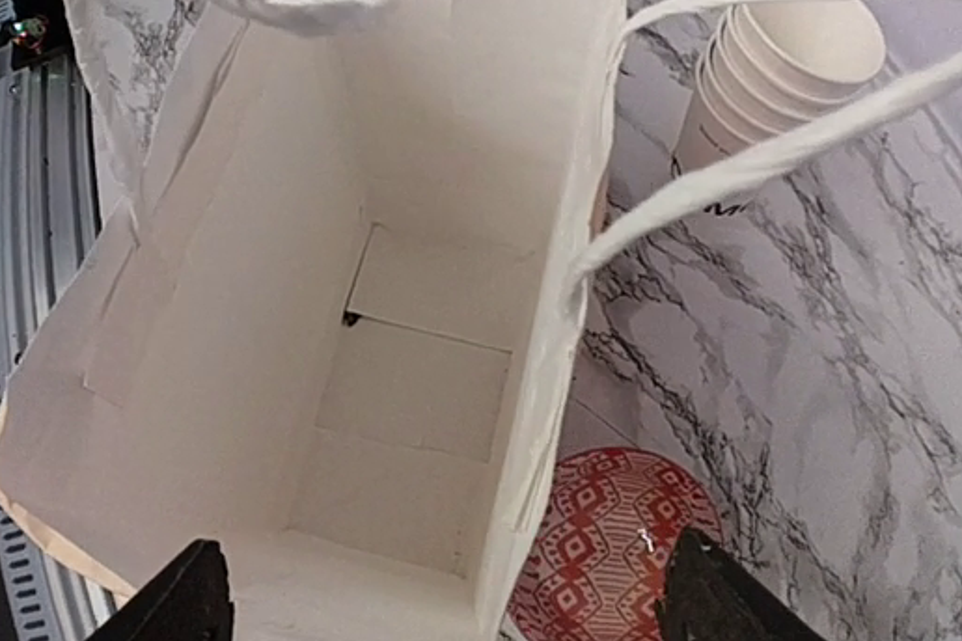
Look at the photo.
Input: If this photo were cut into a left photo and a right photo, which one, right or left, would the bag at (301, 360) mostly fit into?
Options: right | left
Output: left
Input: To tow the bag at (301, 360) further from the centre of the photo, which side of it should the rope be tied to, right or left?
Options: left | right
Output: left
